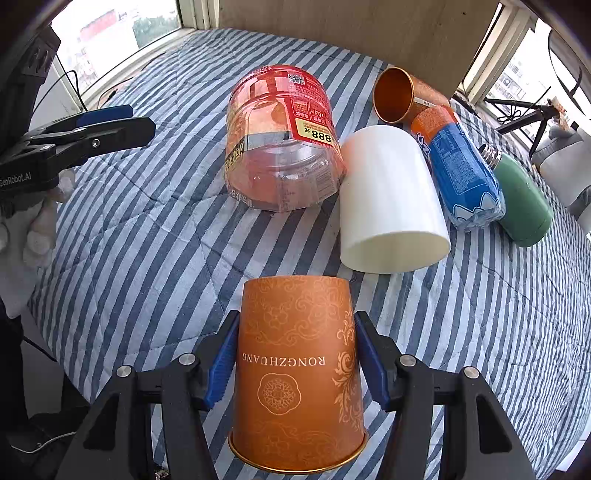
Input: From where this photo was taken, how far away is the point at x=206, y=138?
A. 20cm
B. 43cm
Output: A
Input: From the camera, how far is the orange paper cup at x=297, y=373?
A. 8cm
B. 2cm
C. 4cm
Output: A
Input: How far from the camera would you say the point at x=430, y=82 is?
A. 49cm
B. 29cm
C. 17cm
Output: B
Input: Estimate depth: the point at x=184, y=117.
A. 14cm
B. 21cm
Output: B
Input: Need to know the nearer one: the point at x=395, y=188 or the point at x=358, y=281.
A. the point at x=395, y=188
B. the point at x=358, y=281
Output: A
Input: Determine the distance from the point at x=285, y=96 to the orange paper cup at x=297, y=373.
A. 27cm
B. 15cm
Output: B
Input: What is the depth value of the point at x=285, y=96?
A. 12cm
B. 7cm
C. 4cm
D. 2cm
Output: A
Input: Distance from the point at x=358, y=281 to the point at x=358, y=212?
A. 6cm
B. 4cm
C. 2cm
D. 3cm
Output: A
